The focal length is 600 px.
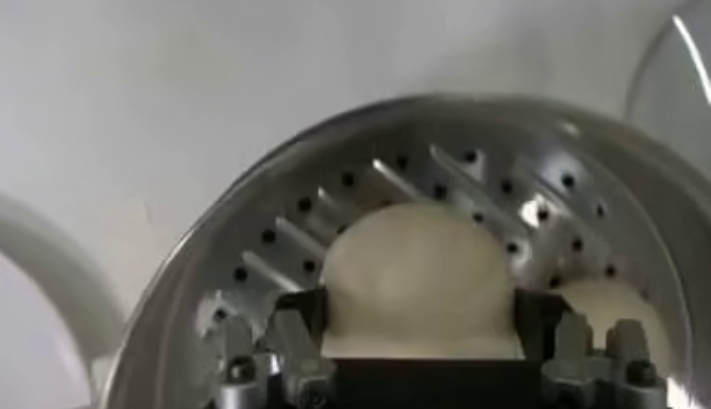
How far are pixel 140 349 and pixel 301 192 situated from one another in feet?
0.327

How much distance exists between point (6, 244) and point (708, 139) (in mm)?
532

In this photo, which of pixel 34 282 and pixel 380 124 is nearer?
pixel 380 124

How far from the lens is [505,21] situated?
44.5 centimetres

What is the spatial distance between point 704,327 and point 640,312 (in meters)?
0.038

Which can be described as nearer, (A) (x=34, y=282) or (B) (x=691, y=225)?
(B) (x=691, y=225)

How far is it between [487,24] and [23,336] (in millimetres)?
393

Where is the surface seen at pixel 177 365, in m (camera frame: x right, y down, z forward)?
(-0.080, 0.072, 0.283)

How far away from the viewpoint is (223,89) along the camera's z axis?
17.07 inches

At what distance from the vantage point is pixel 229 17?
42.8 centimetres

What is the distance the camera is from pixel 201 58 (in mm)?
430

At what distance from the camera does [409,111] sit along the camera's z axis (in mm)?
231

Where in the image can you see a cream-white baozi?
[419, 269]

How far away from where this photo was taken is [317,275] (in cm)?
30.3

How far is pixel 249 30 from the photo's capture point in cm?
43.0

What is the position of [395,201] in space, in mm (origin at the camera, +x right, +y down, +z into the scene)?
(20, -2, 305)

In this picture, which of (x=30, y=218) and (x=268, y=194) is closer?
(x=268, y=194)

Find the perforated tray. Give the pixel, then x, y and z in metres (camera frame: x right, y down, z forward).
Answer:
(441,179), at (0.044, -0.013, 0.305)

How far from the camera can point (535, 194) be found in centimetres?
31.0
